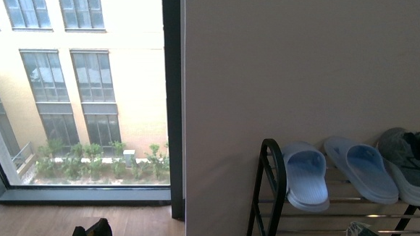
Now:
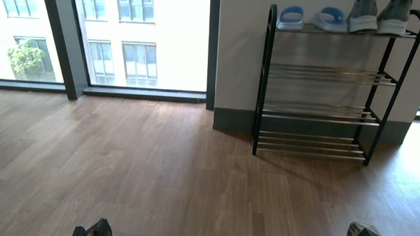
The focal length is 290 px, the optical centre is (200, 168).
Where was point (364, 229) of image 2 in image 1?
on the gripper
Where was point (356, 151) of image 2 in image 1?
hidden
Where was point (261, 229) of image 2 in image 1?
hidden
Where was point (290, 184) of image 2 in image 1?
hidden
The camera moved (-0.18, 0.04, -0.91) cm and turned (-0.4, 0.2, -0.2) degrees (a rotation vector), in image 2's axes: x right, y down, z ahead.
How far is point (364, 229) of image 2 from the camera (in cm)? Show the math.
Match in image 1: it moves with the camera, so can't triangulate
Depth ≈ 9.3 cm
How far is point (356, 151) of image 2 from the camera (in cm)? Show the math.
Match in image 1: hidden, so can't triangulate
Depth ≈ 115.0 cm
